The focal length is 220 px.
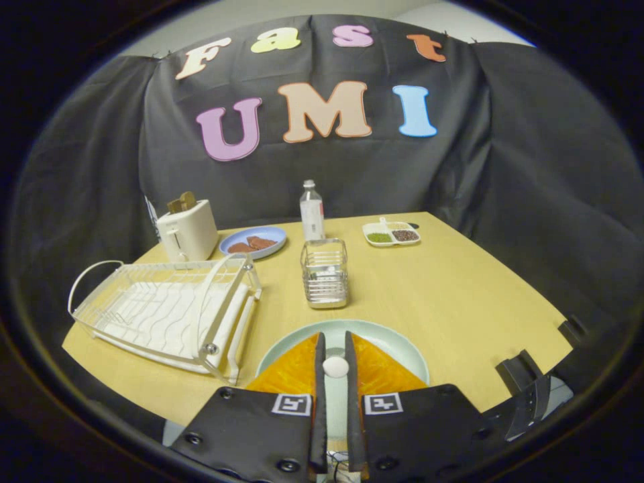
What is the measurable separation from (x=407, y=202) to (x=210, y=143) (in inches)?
35.13

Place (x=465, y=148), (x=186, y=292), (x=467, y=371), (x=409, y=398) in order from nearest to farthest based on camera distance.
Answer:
(x=409, y=398)
(x=467, y=371)
(x=186, y=292)
(x=465, y=148)

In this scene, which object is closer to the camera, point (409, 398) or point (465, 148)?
point (409, 398)

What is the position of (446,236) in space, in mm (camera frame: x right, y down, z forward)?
(369, -21, 581)

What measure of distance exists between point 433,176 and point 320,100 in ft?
1.92

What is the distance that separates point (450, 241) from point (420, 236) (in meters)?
0.09

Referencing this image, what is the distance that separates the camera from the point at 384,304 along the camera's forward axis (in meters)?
0.37

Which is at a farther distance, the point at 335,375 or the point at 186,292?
the point at 186,292

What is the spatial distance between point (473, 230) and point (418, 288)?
2.641 ft

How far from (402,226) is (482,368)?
537 mm

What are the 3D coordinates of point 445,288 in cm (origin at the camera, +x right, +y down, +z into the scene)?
(24.0, 10.5, 37.3)

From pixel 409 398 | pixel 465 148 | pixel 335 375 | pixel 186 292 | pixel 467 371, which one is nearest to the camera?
pixel 409 398

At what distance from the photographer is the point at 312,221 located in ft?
1.94

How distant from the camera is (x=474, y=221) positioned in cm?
90.5

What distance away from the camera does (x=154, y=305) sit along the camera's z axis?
0.40 metres

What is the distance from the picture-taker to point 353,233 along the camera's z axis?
0.68 meters

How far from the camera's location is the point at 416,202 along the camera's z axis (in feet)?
2.80

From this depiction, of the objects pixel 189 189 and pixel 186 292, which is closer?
pixel 186 292

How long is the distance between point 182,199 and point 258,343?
52.5 centimetres

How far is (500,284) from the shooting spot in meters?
0.34

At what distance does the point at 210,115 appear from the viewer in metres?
0.71

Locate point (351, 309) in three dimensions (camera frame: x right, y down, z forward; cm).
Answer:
(5.1, 13.8, 37.0)

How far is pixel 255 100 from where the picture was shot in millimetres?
693
